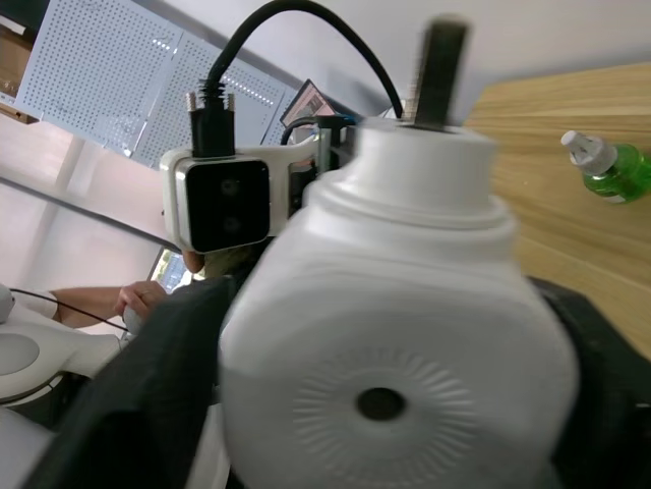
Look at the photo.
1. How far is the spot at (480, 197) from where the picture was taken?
Depth: 7 centimeters.
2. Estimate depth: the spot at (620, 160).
Its depth is about 30 centimeters.
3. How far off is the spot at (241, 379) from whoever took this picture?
Close to 7 centimeters.
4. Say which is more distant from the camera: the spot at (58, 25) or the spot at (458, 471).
The spot at (58, 25), by depth.
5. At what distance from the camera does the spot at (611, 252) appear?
Maybe 32 centimeters.
